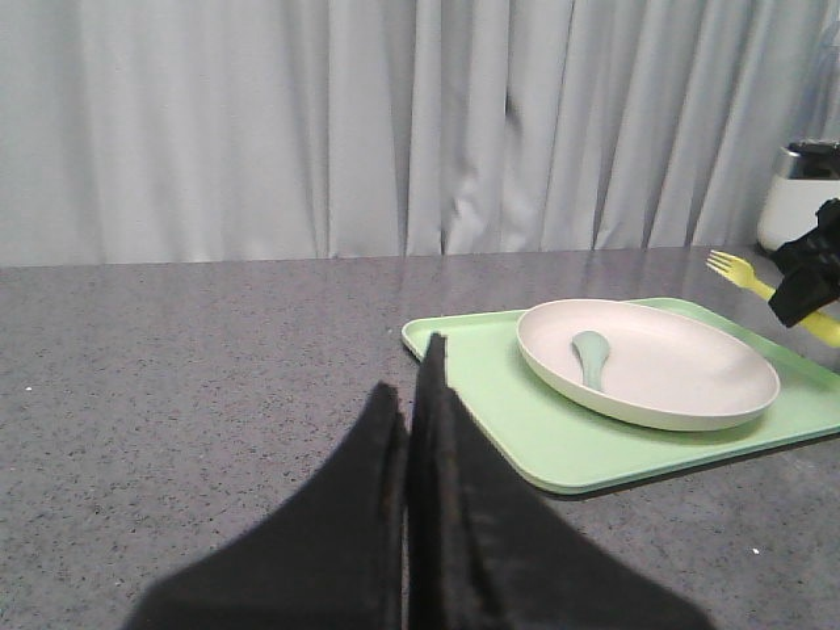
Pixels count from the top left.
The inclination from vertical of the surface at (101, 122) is 2°.
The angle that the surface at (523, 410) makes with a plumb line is 90°.
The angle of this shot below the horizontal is 23°.
